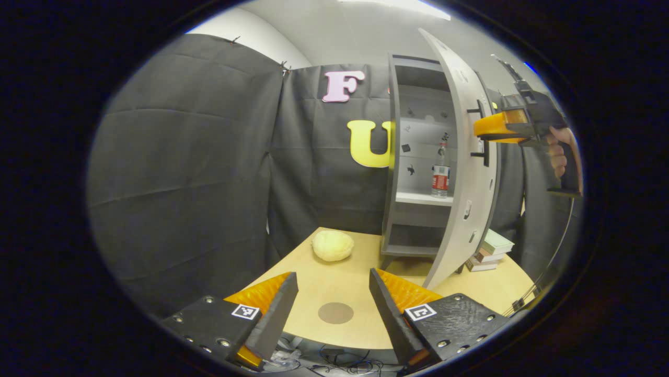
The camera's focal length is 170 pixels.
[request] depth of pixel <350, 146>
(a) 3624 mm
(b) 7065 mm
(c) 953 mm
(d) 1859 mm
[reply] c
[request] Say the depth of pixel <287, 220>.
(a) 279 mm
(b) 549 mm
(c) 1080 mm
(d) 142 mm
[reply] c
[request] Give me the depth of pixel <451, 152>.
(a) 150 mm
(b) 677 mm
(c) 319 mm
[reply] b
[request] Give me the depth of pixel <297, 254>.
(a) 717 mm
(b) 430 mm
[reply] a
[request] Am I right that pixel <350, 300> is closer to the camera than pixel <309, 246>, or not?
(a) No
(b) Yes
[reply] b
